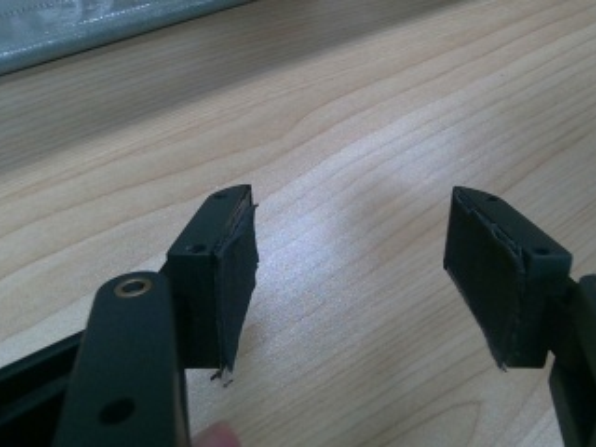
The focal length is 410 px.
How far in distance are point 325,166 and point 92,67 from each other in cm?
10.5

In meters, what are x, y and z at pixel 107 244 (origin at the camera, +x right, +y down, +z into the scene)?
(-0.065, 0.007, 0.142)

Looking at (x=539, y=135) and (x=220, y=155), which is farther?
(x=539, y=135)

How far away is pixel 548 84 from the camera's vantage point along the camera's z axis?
0.653 ft

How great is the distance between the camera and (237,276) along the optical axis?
0.299 feet

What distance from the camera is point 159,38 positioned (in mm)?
184

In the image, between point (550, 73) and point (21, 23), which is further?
point (550, 73)

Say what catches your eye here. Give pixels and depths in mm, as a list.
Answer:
- table (379, 140): 172 mm
- rack (43, 36): 172 mm

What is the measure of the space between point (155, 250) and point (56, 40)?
4.00 inches

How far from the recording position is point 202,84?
0.176 meters

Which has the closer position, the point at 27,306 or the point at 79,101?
the point at 27,306

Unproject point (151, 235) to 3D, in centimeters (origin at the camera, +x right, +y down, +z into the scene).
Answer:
(-5.1, 0.4, 14.5)

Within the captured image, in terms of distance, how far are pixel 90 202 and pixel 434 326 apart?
5.11 inches

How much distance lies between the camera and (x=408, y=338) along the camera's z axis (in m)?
0.137

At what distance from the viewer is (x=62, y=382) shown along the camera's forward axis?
69 millimetres

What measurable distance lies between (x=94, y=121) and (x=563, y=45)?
0.787 feet

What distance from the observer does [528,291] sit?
0.075m

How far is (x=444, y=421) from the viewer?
0.415 ft
